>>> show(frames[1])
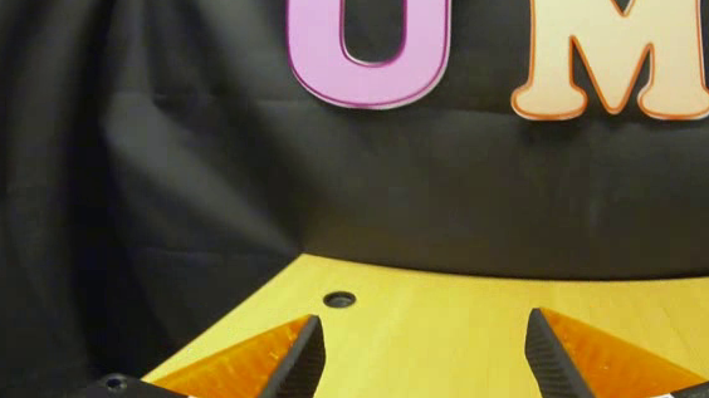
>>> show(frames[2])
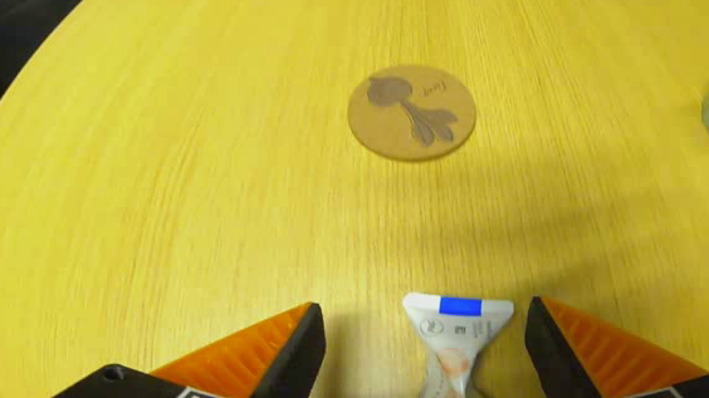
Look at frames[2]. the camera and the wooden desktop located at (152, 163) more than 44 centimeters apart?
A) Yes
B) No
B)
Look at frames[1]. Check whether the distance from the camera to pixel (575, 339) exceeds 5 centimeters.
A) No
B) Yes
B)
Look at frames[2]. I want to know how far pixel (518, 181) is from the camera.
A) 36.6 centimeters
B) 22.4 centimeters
B)
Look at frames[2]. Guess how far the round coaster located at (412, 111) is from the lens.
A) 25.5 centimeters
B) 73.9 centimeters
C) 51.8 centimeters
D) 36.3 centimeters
A)
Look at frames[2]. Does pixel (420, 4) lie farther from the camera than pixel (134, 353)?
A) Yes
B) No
A)
